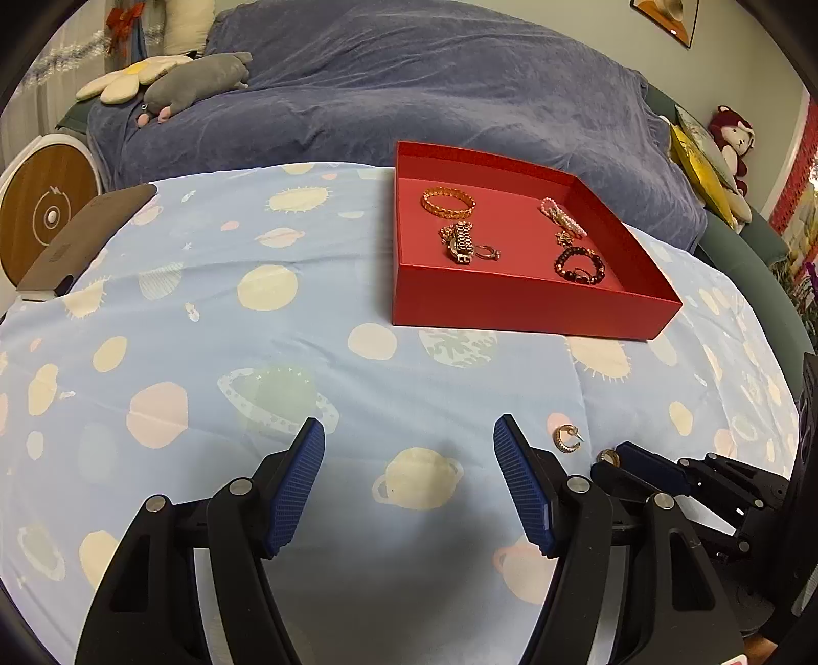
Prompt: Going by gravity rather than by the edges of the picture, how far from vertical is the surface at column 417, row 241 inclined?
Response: 89 degrees

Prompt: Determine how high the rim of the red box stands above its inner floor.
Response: 4.7 centimetres

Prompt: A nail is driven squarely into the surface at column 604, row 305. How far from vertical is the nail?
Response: 90 degrees

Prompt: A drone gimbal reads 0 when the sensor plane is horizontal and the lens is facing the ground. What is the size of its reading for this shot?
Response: 40 degrees

